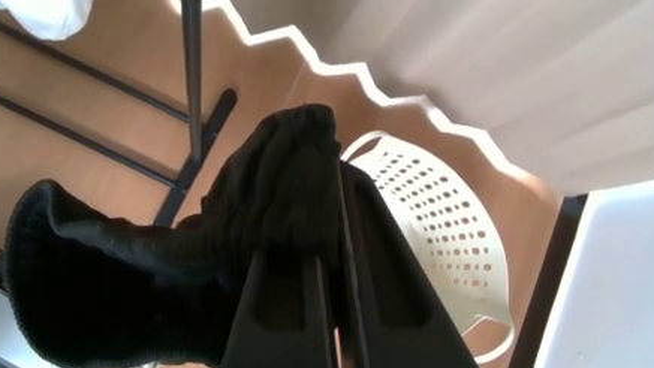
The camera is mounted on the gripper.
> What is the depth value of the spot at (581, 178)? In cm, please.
about 121 centimetres
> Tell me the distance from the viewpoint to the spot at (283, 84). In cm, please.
about 121 centimetres
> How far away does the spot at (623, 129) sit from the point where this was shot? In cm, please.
about 99 centimetres
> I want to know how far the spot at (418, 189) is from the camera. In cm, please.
about 111 centimetres
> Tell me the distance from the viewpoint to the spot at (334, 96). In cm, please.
about 124 centimetres
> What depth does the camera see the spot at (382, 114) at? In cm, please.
about 127 centimetres
